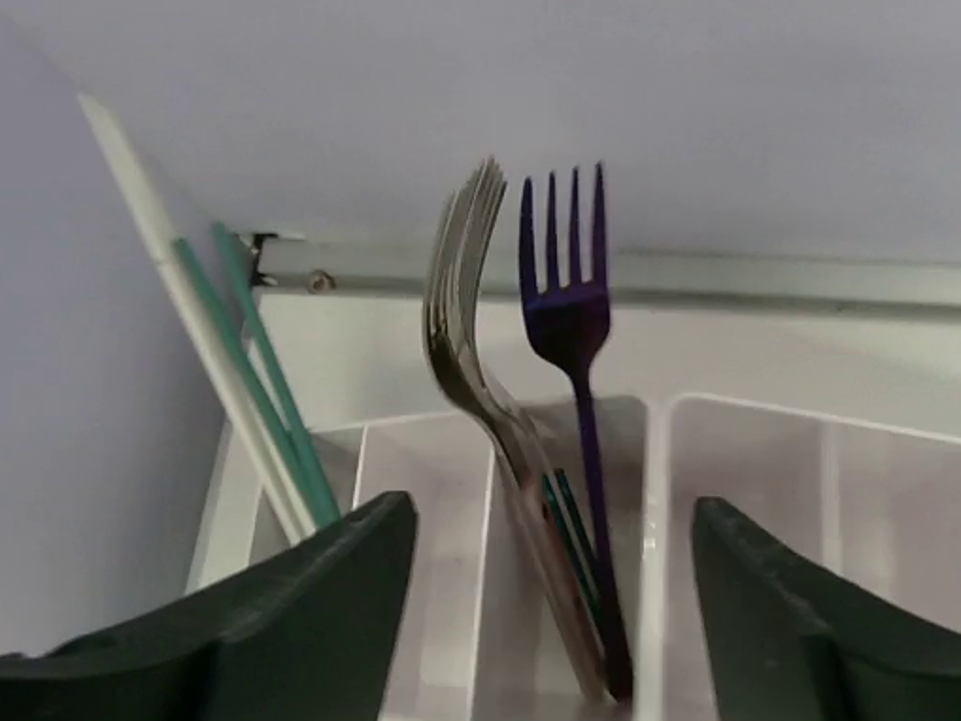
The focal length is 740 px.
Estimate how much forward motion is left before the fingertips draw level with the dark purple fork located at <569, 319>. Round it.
0.06 meters

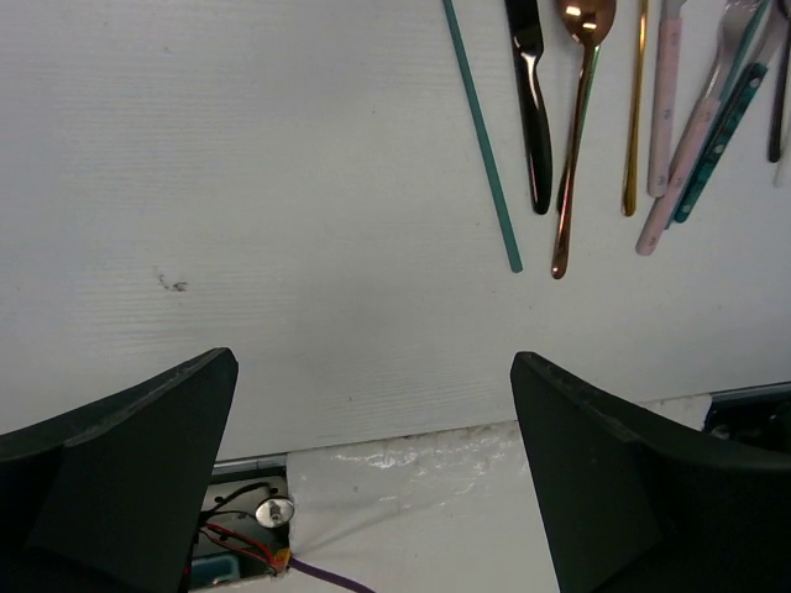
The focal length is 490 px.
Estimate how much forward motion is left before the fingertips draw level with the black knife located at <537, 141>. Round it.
0.20 meters

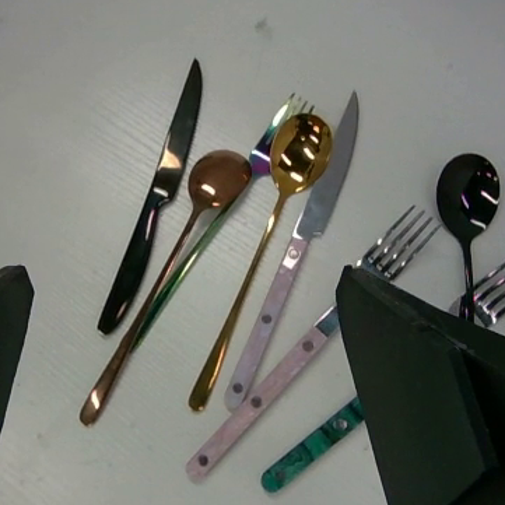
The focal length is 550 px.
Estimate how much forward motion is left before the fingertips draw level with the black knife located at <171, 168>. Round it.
0.19 meters

